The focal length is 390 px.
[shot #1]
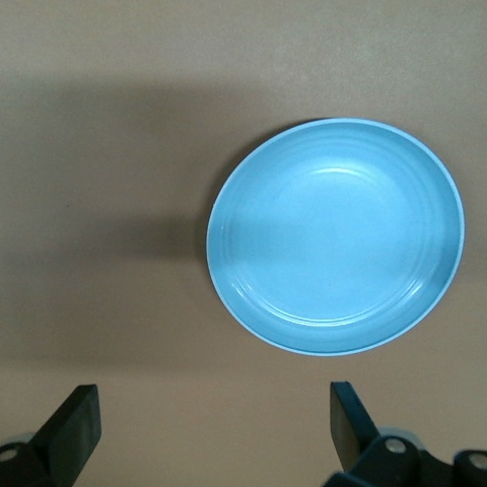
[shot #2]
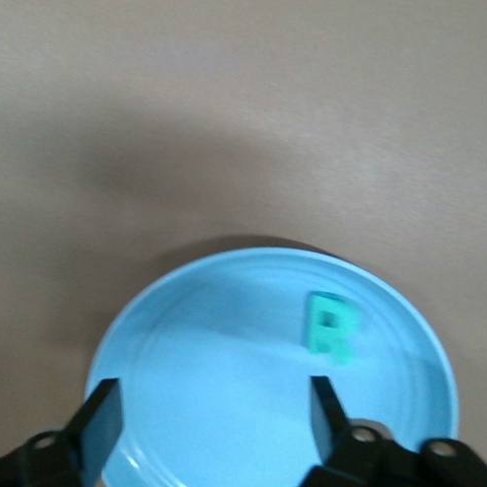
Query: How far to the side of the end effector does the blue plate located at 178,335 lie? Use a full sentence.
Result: The lateral move that lines the hand up with the blue plate located at 178,335 is 2.4cm to the left.
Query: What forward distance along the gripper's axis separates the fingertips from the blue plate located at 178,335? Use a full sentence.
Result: Only counting the approach direction, the blue plate located at 178,335 is forward of the fingertip plane by 5.8cm.
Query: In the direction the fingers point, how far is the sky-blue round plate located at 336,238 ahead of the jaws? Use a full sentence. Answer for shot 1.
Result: For the fingertips to be even with the sky-blue round plate located at 336,238, the arm must advance 16.4cm.
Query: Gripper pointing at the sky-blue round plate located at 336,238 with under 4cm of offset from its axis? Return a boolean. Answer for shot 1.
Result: false
